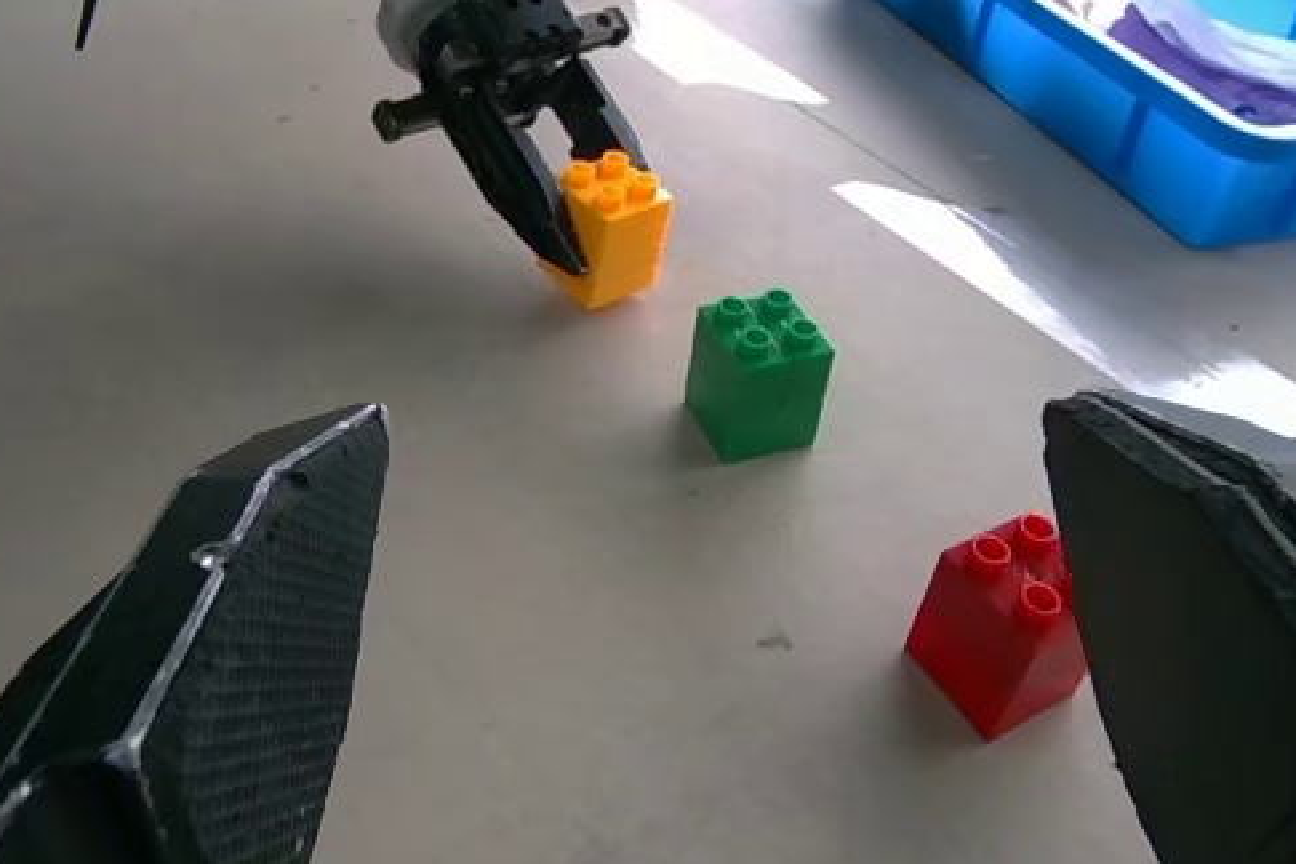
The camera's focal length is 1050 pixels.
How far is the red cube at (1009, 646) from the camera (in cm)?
24.3
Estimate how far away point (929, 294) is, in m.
0.394
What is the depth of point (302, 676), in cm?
7.9
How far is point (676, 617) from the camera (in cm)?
26.8
